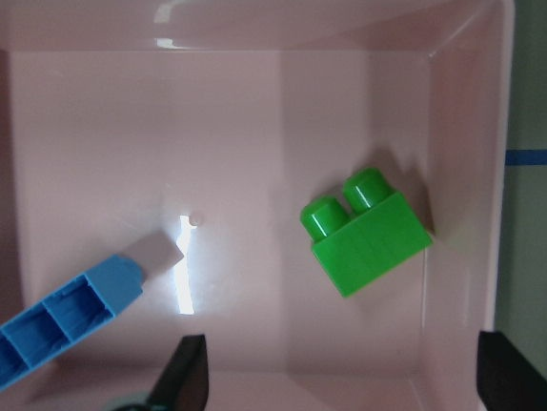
Q: Which way should you move, and how far in each direction, so you point directly at the green block? Report lengths in centimeters. Round it.
A: 2 centimeters right and 1 centimeter up
Q: how far ahead along the gripper direction is the green block
Report lengths in centimeters. Round it.
A: 11 centimeters
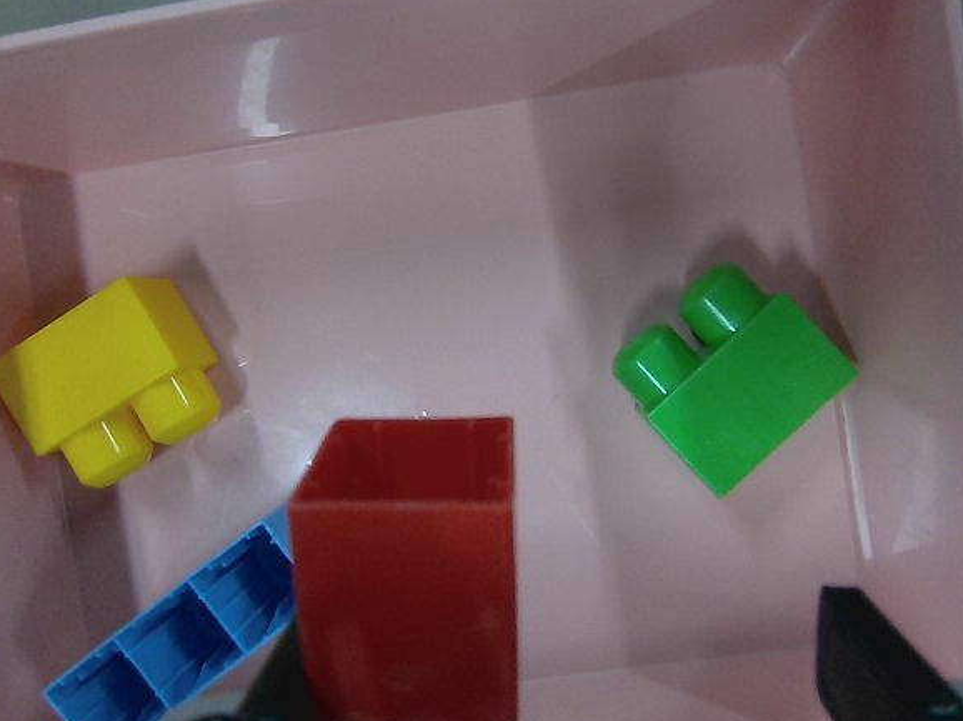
Q: Which way should you move, and how far in each direction, so you point directly at the yellow block at (110, 378)? Report lengths in centimeters. Round it.
A: 16 centimeters left and 3 centimeters up
Q: how far ahead along the gripper direction is the green block at (725, 402)
Report lengths in centimeters. Round it.
A: 10 centimeters
